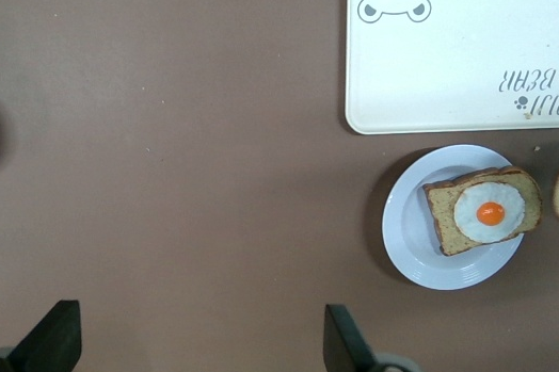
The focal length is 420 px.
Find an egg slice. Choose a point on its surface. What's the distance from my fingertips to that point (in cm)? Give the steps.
Where the fingertips would meet: pixel (203, 327), depth: about 16.4 cm
Egg slice: pixel (484, 212), depth: about 57.4 cm
Forward = object depth - fingertip depth = 57.4 - 16.4 = 41.0 cm
Right of the fingertips: about 36.7 cm
Down from the fingertips: about -0.4 cm
Total distance = sqrt(forward^2 + right^2 + down^2) = sqrt(41.0^2 + 36.7^2 + (-0.4)^2) = 55.0 cm
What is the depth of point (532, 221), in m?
0.581
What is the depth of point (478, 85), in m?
0.595
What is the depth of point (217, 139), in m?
0.591
